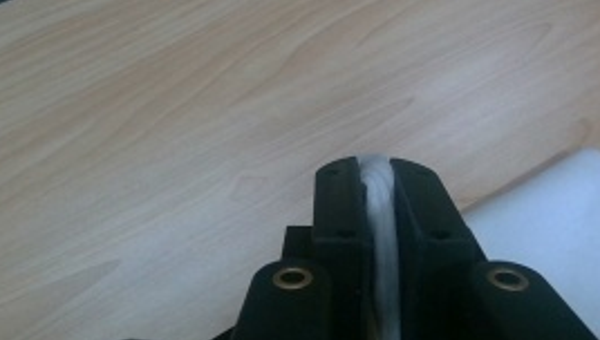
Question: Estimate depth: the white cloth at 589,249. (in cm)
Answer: 22.4 cm.

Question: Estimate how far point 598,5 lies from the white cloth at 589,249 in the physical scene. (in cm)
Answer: 15.6 cm.

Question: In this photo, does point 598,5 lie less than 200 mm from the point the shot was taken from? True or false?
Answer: False.

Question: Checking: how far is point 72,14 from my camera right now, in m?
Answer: 0.311 m.

